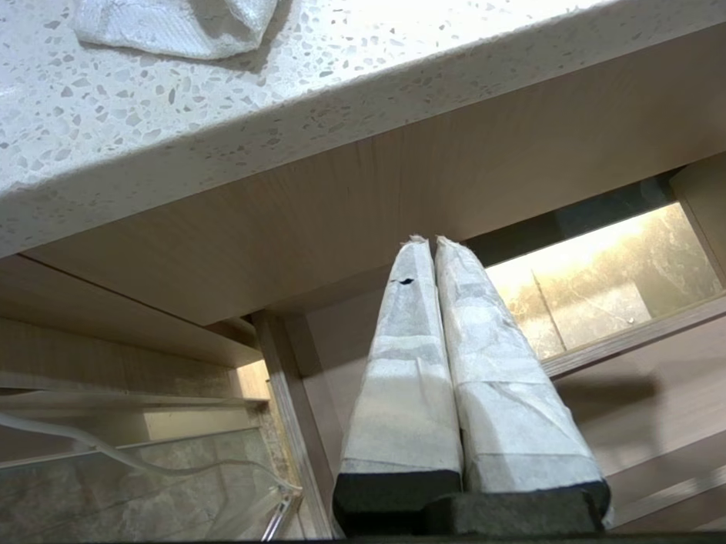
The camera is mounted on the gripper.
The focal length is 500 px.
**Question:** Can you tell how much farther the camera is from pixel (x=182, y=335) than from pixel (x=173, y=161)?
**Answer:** Looks like 31.4 centimetres.

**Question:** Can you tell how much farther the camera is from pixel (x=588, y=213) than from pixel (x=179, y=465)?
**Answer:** Looks like 22.1 centimetres.

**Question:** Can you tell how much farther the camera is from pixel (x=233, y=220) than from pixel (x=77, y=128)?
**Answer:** Looks like 11.8 centimetres.

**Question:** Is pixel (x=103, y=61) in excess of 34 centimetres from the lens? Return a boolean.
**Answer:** false

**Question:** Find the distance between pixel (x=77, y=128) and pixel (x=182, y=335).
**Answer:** Just about 34.9 centimetres.

